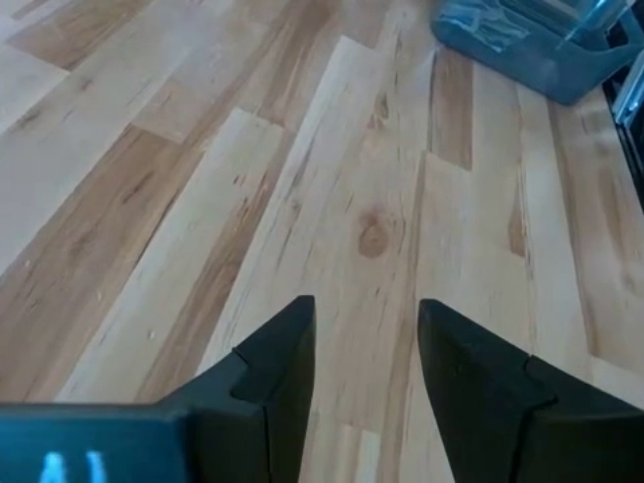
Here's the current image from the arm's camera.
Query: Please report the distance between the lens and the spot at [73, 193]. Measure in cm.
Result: That's 21.3 cm.
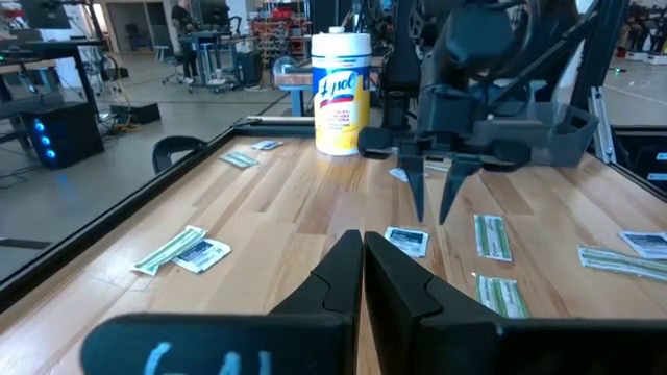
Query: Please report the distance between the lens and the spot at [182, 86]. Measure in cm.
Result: That's 502.7 cm.
